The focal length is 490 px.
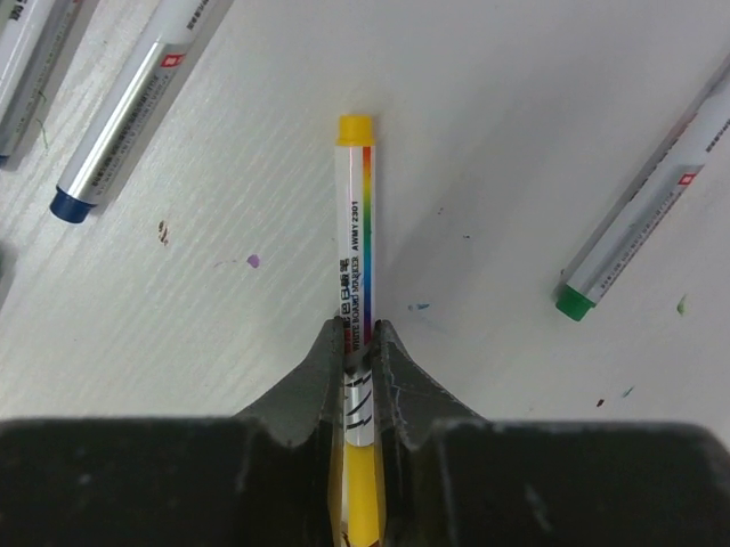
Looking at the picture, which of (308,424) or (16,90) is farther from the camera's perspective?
(16,90)

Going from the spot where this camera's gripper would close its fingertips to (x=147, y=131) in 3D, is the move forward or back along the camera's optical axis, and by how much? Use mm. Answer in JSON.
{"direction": "back", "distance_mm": 20}

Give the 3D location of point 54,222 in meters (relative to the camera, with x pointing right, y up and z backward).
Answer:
(-0.086, 0.014, -0.136)

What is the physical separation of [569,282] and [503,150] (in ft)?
0.15

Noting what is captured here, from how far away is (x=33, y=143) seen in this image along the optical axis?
0.13m

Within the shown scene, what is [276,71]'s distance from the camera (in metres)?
0.13

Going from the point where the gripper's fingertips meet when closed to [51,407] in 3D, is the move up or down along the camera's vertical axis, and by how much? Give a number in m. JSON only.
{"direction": "down", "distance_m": 0.025}

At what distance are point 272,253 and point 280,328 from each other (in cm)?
2.4

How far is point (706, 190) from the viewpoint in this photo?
0.485 ft

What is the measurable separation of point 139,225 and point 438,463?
0.13 m

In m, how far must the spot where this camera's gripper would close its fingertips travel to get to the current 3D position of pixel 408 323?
0.02

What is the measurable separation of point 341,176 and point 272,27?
0.134 feet

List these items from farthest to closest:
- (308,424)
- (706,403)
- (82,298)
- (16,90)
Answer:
(706,403), (82,298), (16,90), (308,424)

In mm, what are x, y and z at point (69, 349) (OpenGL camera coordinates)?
(-89, -23, -147)

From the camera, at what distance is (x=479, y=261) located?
0.490 ft

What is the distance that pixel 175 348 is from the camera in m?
0.15

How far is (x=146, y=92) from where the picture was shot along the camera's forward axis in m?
0.12

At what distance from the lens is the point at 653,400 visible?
0.560ft

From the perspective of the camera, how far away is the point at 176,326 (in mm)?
148

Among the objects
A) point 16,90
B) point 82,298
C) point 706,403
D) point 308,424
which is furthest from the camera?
point 706,403

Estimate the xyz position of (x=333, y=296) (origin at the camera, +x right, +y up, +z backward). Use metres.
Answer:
(-0.009, -0.007, -0.149)

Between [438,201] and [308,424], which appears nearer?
[308,424]

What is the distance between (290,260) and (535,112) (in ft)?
0.27

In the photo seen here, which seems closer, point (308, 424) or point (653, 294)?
point (308, 424)

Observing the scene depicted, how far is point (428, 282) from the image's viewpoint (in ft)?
0.49

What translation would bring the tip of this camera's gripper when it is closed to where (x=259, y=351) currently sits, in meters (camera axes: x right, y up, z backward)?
(-0.031, -0.007, -0.003)
